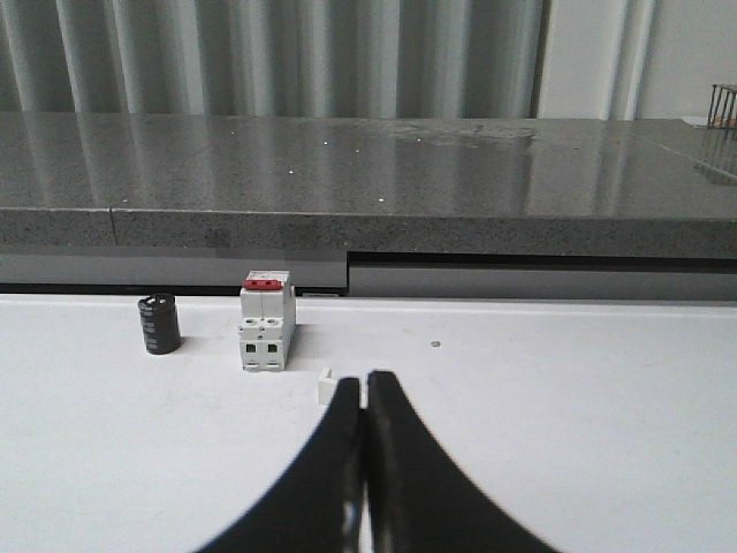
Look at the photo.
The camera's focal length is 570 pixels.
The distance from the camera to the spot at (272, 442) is 39.5 centimeters.
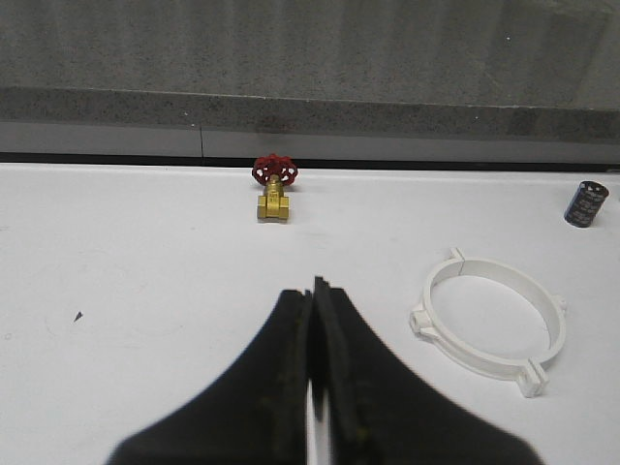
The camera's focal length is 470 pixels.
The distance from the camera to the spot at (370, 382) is 7.6 centimeters.
